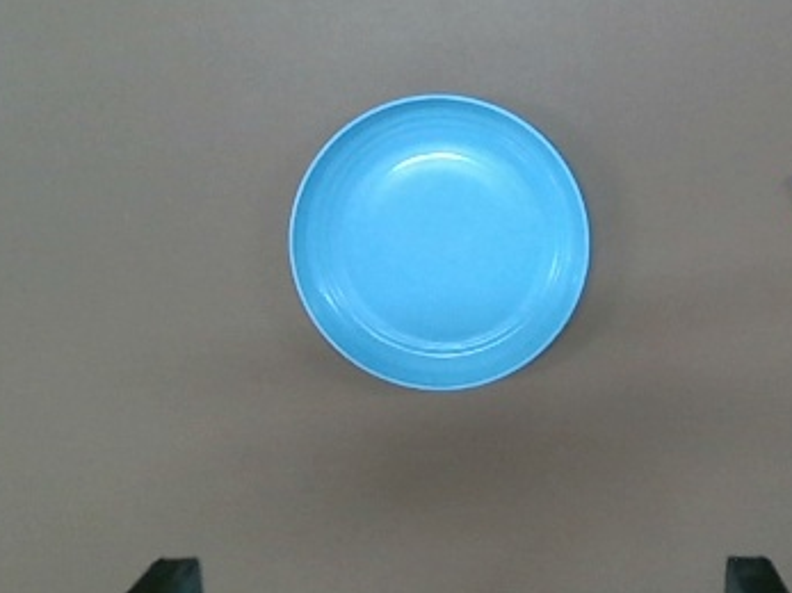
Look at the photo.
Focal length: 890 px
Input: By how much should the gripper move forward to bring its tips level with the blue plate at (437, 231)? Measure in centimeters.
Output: 43.9
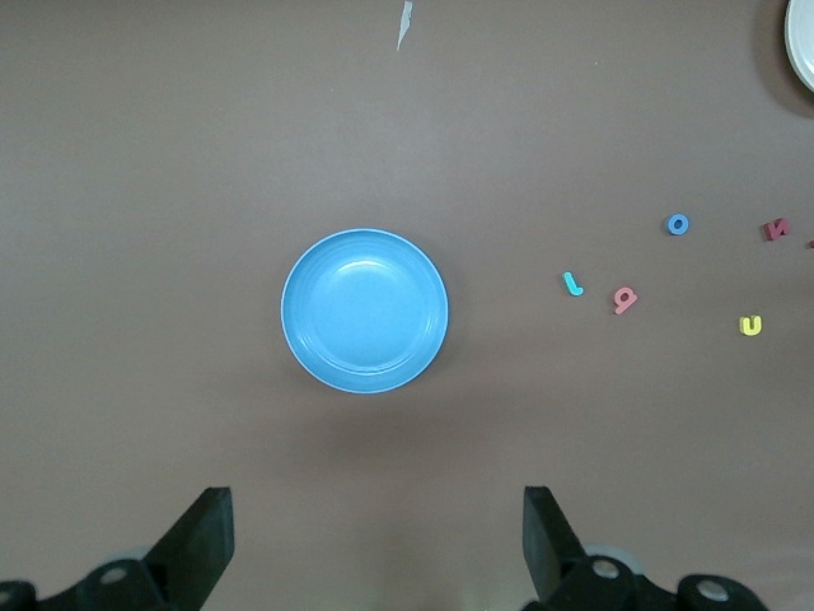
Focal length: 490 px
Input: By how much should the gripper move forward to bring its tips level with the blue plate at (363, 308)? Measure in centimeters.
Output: 44.0
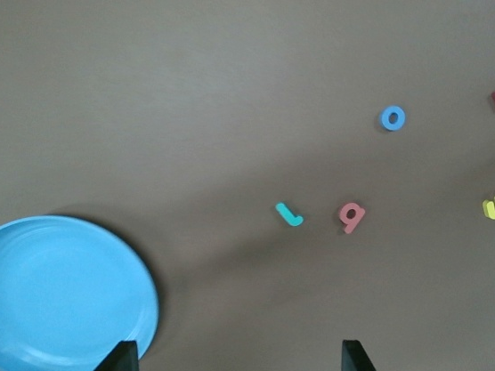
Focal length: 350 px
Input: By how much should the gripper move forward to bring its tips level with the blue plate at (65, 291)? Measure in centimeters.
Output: 20.0
